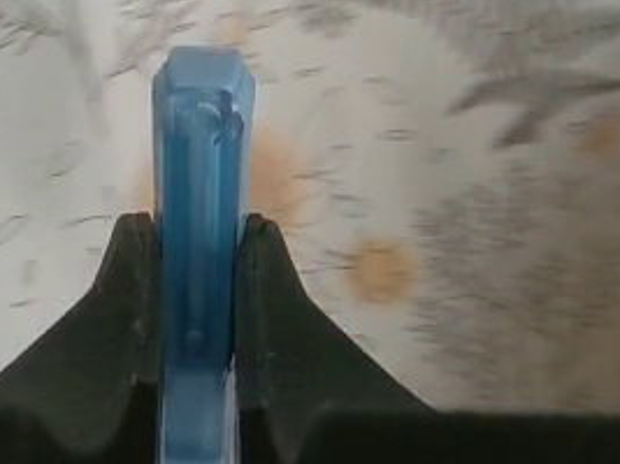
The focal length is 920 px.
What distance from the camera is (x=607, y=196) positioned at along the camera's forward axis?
0.295 meters

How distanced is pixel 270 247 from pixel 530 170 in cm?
17.2

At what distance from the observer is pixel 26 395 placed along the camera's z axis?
77 millimetres

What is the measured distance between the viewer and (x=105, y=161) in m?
0.237

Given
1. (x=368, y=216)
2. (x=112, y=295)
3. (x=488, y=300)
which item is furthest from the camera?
(x=488, y=300)

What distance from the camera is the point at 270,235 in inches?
5.15

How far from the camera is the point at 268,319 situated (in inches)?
3.90

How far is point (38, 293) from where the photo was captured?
0.802ft

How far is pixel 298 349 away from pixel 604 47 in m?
0.214

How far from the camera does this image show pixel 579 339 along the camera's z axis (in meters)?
0.312

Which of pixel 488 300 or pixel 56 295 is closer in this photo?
pixel 56 295

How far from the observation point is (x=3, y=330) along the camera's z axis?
24.5 centimetres

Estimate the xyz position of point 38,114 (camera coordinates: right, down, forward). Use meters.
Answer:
(-0.070, -0.030, 0.227)

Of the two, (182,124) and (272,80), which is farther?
(272,80)

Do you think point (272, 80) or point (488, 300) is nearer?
point (272, 80)

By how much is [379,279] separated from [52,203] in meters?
0.100

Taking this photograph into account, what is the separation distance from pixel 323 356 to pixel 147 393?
18 mm

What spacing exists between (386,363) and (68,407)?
0.727 feet

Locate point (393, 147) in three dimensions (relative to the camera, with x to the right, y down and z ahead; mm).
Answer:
(24, -24, 264)

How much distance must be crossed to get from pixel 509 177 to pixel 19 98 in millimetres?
145

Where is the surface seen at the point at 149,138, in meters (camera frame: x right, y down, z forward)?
(-0.043, -0.025, 0.239)

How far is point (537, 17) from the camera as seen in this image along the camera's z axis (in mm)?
264

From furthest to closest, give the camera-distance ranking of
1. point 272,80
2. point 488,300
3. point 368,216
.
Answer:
point 488,300, point 368,216, point 272,80
